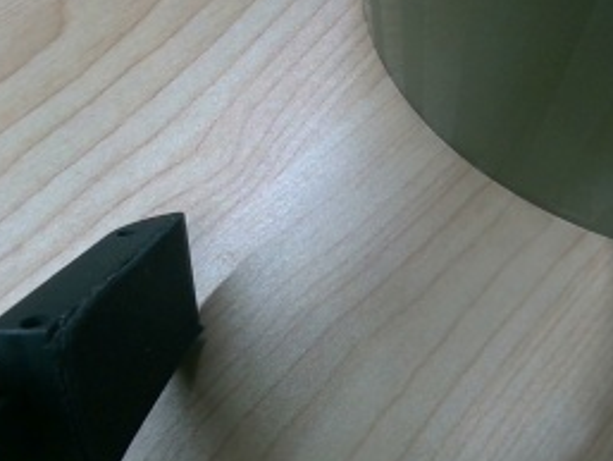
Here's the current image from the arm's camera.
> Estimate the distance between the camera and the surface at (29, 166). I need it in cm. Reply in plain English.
The range from the camera to the surface at (29, 166) is 12.6 cm.
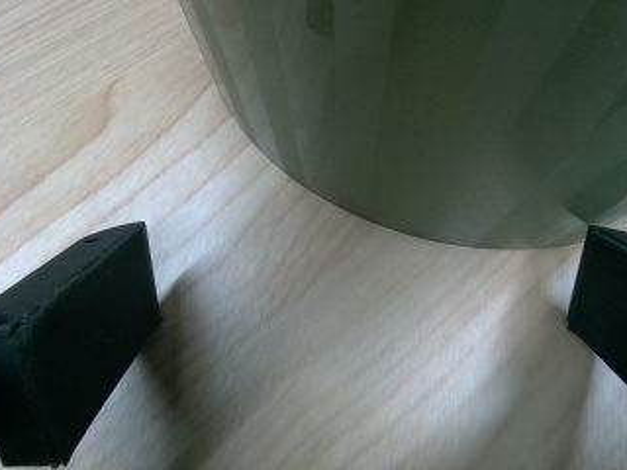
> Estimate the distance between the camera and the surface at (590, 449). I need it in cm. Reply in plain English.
The range from the camera to the surface at (590, 449) is 8.4 cm.
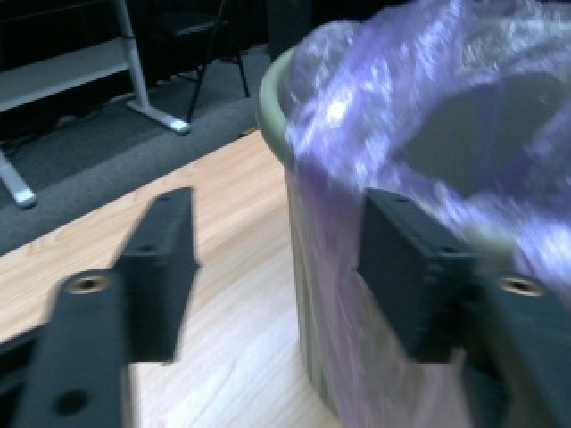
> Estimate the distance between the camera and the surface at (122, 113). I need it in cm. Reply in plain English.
The range from the camera to the surface at (122, 113) is 201.2 cm.
